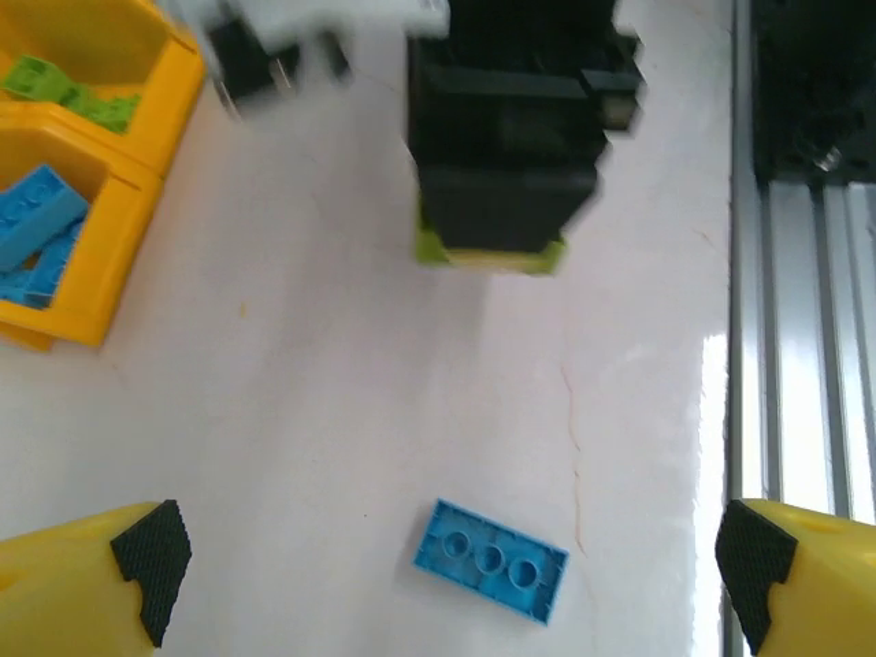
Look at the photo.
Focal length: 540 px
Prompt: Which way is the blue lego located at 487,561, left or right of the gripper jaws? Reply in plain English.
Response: Measured against the claw, the blue lego located at 487,561 lies right.

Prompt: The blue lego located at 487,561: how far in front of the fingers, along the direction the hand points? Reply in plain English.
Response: The blue lego located at 487,561 lies ahead of the gripper tips, along the gripper axis, by 0.103 m.

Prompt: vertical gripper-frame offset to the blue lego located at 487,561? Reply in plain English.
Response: In gripper coordinates, the vertical delta from the gripper's pointing axis to the blue lego located at 487,561 is 0.127 m down.

